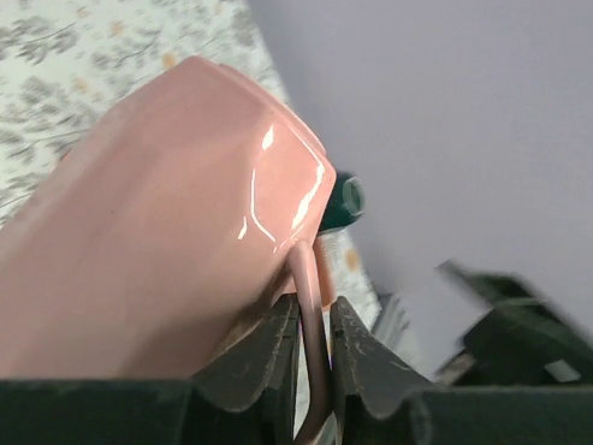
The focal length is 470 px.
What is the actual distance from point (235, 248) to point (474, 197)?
709mm

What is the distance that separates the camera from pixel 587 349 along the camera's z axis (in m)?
0.24

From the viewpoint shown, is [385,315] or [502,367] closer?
[502,367]

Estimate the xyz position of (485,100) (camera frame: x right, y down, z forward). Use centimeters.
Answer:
(27.8, -18.0, 68.3)

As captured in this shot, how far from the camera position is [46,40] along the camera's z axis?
0.43 metres

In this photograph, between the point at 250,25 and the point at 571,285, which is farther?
the point at 571,285

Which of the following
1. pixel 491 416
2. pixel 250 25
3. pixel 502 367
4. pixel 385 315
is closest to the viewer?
pixel 491 416

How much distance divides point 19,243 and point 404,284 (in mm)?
839

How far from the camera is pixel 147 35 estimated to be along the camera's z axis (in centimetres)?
53.1

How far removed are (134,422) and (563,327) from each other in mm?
270

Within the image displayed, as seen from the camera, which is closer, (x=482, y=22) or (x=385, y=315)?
(x=482, y=22)

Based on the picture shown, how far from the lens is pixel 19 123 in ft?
1.30

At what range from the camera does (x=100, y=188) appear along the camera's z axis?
12.2cm

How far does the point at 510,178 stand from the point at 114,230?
71.5 cm

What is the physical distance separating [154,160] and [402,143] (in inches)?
27.06

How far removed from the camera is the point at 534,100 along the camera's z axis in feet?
2.15

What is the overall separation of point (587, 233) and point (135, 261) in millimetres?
773

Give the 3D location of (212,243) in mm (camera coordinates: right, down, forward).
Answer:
(-21, 5, 120)

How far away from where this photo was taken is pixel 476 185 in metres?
0.75

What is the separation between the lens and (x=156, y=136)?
0.13 metres

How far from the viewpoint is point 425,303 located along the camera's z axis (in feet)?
2.98

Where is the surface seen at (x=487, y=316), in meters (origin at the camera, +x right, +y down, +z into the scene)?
(0.125, 0.062, 0.298)

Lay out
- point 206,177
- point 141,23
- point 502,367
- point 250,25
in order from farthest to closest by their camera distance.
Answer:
point 250,25 > point 141,23 > point 502,367 > point 206,177
